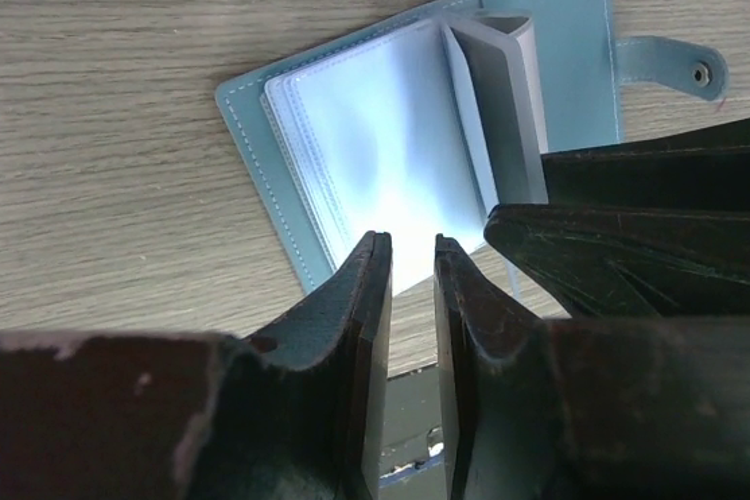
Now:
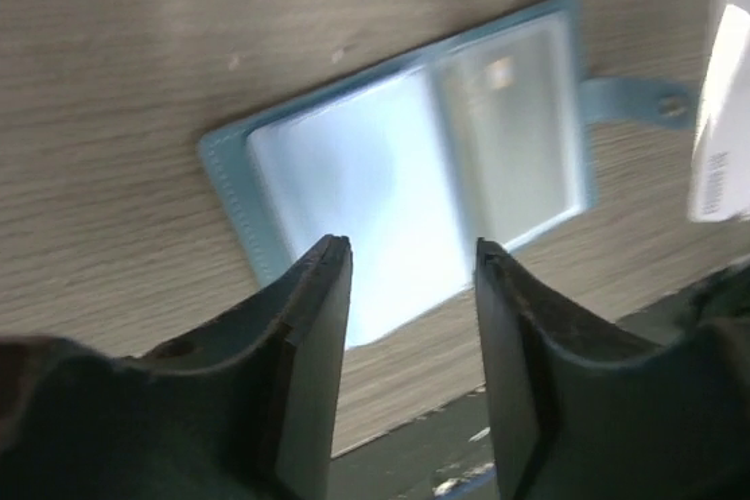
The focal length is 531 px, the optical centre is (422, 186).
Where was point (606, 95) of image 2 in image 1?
[638, 56]
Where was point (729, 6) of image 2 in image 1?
moved
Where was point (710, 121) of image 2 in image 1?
moved
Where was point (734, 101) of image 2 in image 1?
moved
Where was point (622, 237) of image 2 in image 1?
hidden
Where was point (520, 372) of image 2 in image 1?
on the gripper
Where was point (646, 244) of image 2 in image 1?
hidden
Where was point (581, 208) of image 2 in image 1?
hidden
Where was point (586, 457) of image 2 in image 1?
on the gripper
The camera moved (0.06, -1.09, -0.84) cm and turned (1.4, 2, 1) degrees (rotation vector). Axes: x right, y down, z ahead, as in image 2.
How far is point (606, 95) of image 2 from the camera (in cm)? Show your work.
Match in image 1: (638, 56)
Lens distortion: small
Without the rotation = (638, 56) rotated by (-1.4, -2, -1) degrees = (613, 68)
Parallax in y = 68 - 95 = -27 px
Pixels from centre = 68 - 186 = -118 px
Depth = (focal length * move down - pixels from centre * move ahead) / parallax = (531 * (-1.09) - (-118) * (-0.84)) / (-27) = (-578.79 - 99.12) / (-27) = -677.91 / (-27) = 25.1 cm
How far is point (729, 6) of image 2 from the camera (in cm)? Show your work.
Match in image 1: it moved, so can't triangulate
Depth by eye ≈ 13.7 cm
